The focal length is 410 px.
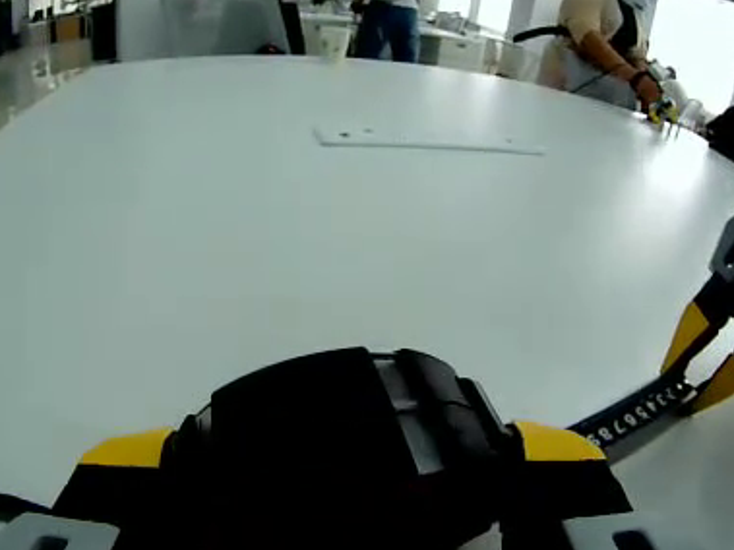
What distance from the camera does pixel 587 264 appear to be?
0.299m

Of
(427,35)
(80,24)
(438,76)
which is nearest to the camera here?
(438,76)

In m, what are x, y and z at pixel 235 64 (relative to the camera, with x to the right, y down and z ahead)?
(-0.280, -0.444, 0.759)

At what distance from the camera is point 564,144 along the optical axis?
58.4cm

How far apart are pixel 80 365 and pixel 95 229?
127 mm

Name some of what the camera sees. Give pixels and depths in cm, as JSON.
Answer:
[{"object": "tape measure case", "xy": [334, 490], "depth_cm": 6.9}]

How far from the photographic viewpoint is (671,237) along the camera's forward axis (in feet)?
1.222

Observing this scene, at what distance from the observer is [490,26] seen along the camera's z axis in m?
5.271

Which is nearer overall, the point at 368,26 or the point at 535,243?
the point at 535,243

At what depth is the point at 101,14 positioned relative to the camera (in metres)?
3.511

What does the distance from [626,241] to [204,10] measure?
3.790ft

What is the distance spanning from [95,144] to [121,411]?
1.154ft

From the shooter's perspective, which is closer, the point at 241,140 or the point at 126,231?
the point at 126,231

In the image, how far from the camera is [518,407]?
18.6 cm

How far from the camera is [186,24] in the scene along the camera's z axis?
0.877 metres

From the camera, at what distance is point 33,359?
0.510 feet

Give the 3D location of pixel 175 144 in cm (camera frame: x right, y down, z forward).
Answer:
(-20.1, -13.5, 38.1)

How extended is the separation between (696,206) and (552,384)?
1.745 feet
